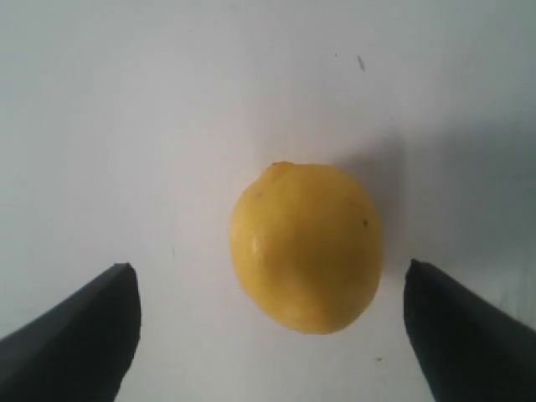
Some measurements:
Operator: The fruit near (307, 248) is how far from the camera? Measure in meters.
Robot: 0.134 m.
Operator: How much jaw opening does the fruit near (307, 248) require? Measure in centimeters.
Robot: 5.5 cm.
